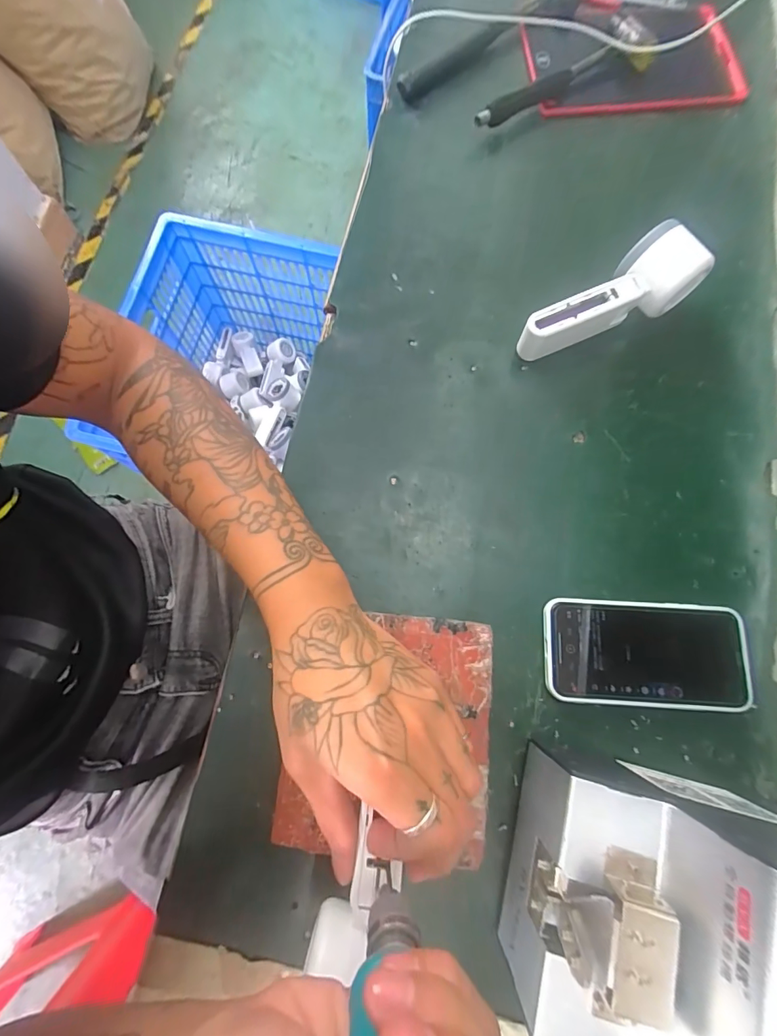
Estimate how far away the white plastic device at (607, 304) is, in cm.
36.9
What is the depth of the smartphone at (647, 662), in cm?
32.1
